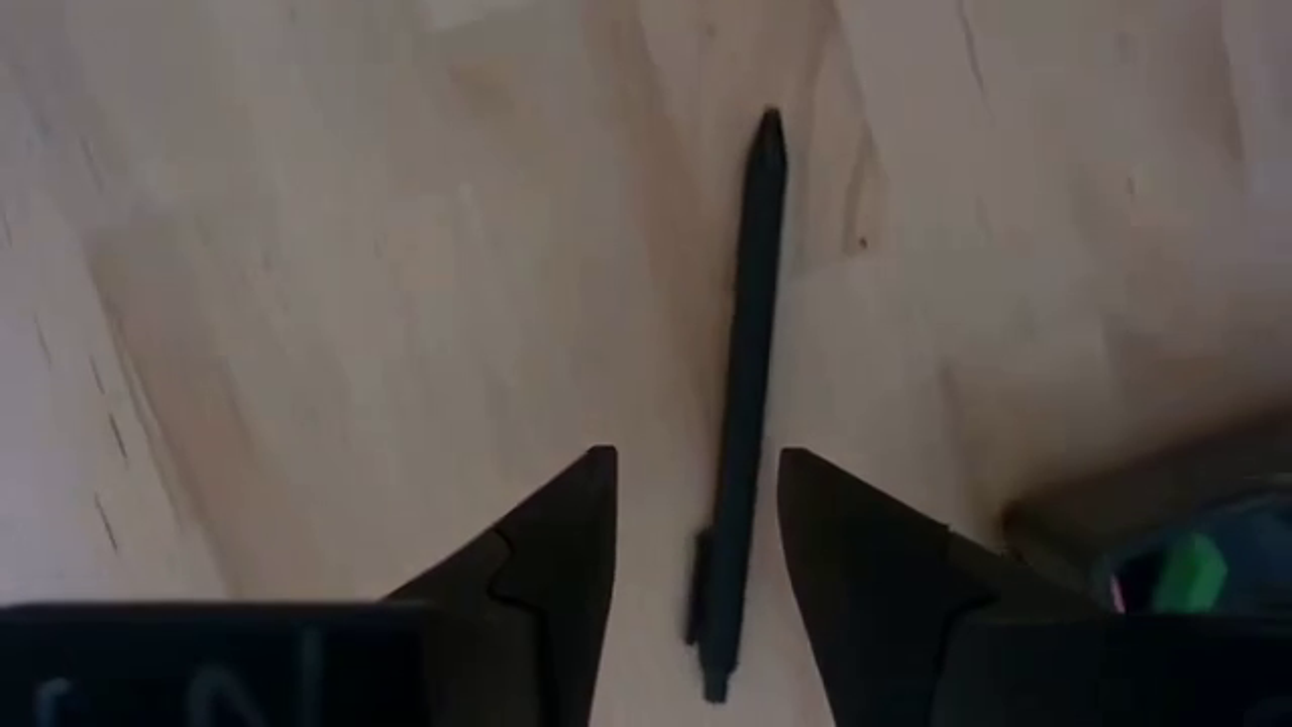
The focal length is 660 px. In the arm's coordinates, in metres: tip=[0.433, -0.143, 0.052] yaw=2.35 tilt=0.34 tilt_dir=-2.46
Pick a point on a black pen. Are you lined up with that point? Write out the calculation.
Black pen: pixel (745, 384)
Where the gripper would land: (683, 443)
Offset right in the image: about 0.015 m
Offset up in the image: about 0.015 m
Image right, in the arm's axes = (cos(yaw), sin(yaw)) = (cos(2.35), sin(2.35)) = (-0.703, 0.711)
Image up, in the arm's axes = (-sin(yaw), cos(yaw)) = (-0.711, -0.703)
Move = offset right * image right + offset up * image up = 0.015 * (-0.703, 0.711) + 0.015 * (-0.711, -0.703) = (-0.021, 0.000) m
New position = tip + move = (0.433, -0.143) + (-0.021, 0.000) = (0.412, -0.143) m
Length of the move = sqrt((-0.021)^2 + 0.000^2) = 0.021 m
Lined up (within 0.02 m)? 0.021 >= 0.02, so no
